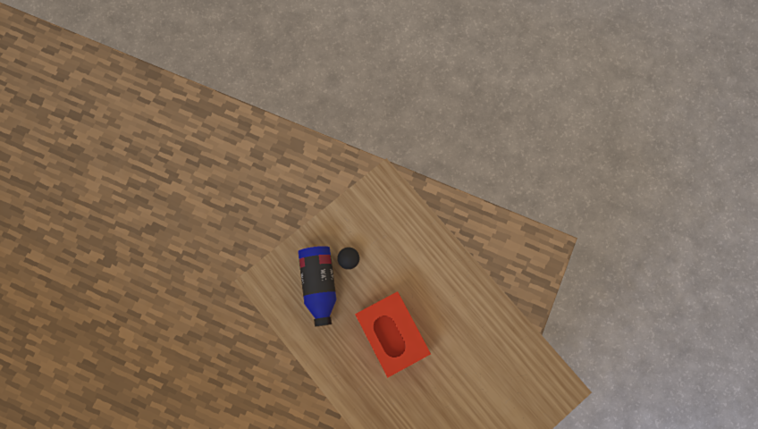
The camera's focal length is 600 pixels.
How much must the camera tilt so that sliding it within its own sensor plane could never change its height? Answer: About 12 deg
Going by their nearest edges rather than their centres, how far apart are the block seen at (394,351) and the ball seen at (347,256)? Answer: About 7.4 cm
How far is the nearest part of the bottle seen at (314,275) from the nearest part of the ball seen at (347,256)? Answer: About 1.0 cm
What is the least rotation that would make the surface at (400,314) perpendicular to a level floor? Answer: About 90 deg
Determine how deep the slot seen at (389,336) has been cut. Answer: About 2.5 cm
